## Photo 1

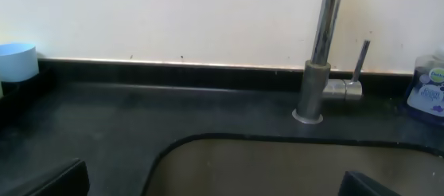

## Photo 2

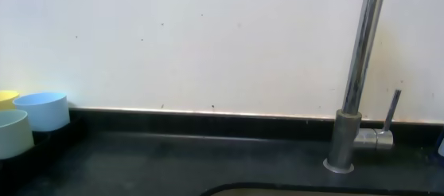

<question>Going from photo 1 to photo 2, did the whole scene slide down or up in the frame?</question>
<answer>down</answer>
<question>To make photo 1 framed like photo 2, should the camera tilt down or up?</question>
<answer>up</answer>
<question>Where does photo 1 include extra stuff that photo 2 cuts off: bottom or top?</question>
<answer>bottom</answer>
